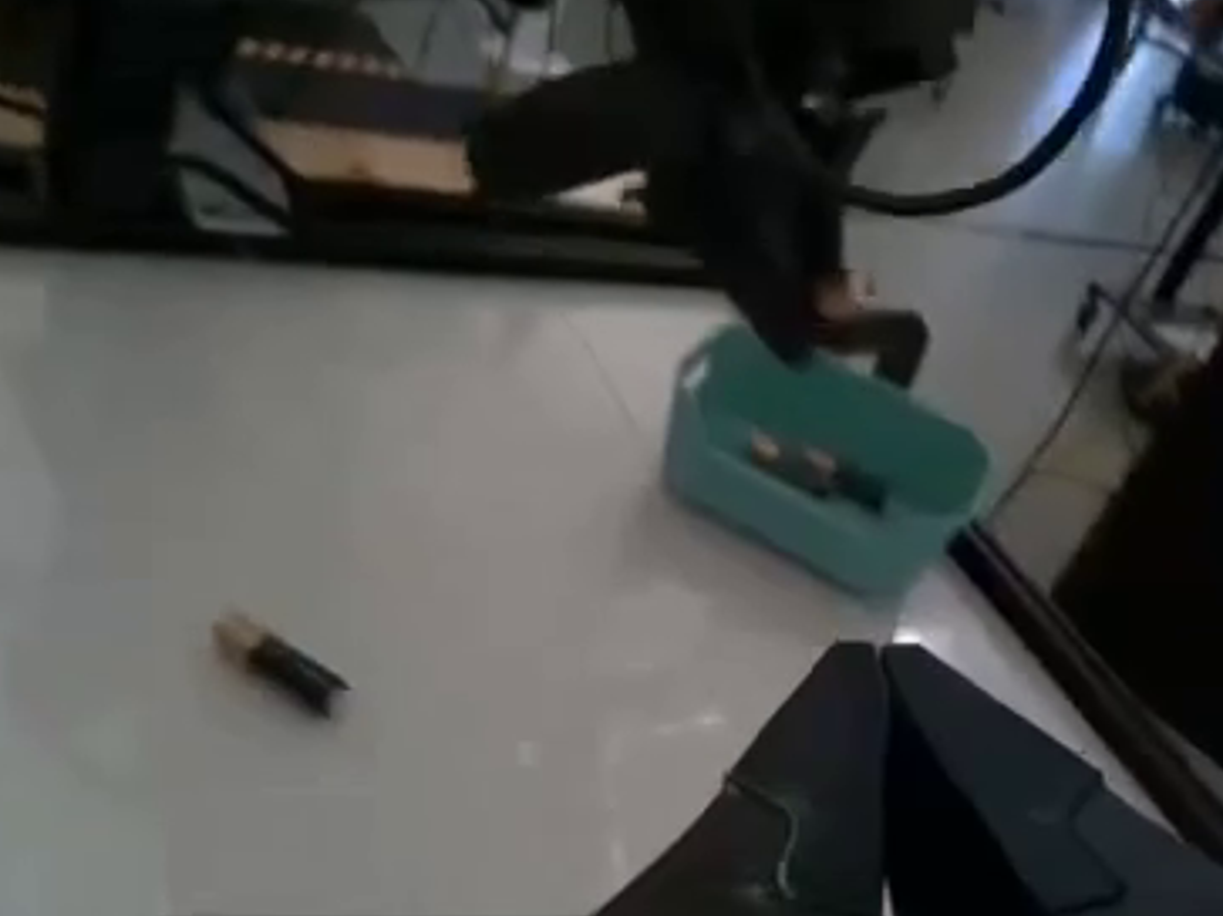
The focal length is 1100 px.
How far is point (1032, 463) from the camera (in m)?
2.468
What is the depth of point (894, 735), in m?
0.085
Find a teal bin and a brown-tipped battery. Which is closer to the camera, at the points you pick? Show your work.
Teal bin: pixel (820, 409), depth ≈ 59.0 cm
Brown-tipped battery: pixel (261, 651), depth ≈ 37.0 cm
Compare the depths: 37.0 < 59.0
Answer: brown-tipped battery
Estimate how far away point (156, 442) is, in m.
0.449
